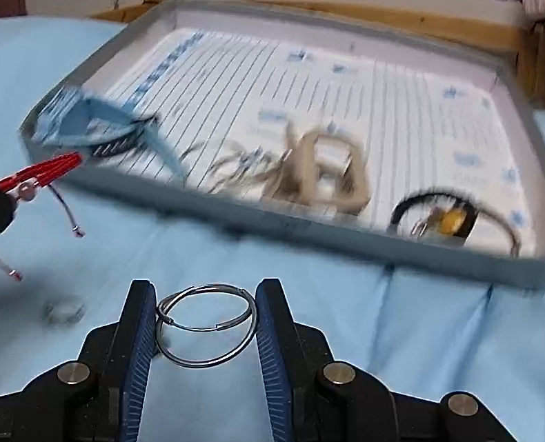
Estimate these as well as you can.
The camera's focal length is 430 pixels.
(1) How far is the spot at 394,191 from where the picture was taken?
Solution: I'd say 261 millimeters.
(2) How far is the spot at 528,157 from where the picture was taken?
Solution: I'd say 279 millimeters.
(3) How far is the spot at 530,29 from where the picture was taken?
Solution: I'd say 846 millimeters.
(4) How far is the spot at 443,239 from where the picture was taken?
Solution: I'd say 202 millimeters.
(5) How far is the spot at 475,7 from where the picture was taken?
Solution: I'd say 887 millimeters.
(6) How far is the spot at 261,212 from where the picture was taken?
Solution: I'd say 214 millimeters.
